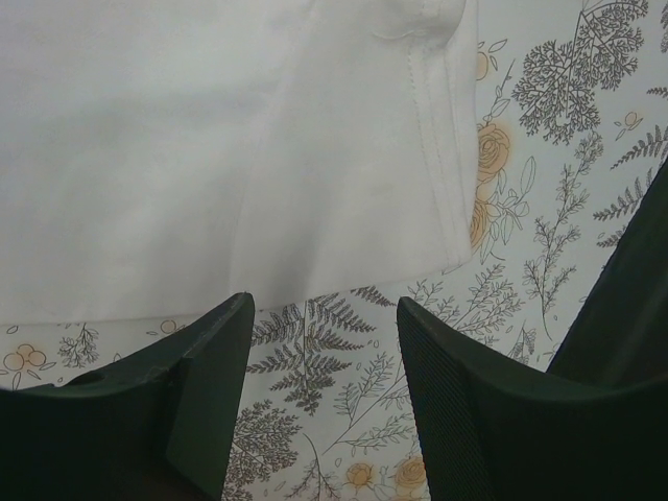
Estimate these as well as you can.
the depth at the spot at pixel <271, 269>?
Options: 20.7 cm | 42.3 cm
20.7 cm
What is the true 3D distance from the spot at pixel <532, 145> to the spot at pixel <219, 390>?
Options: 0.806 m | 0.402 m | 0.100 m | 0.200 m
0.200 m
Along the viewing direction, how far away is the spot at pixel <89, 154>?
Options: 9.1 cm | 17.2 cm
17.2 cm
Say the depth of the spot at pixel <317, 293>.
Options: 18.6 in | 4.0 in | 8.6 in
8.6 in
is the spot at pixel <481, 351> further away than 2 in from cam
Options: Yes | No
Yes
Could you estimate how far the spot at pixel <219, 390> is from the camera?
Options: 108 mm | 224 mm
108 mm
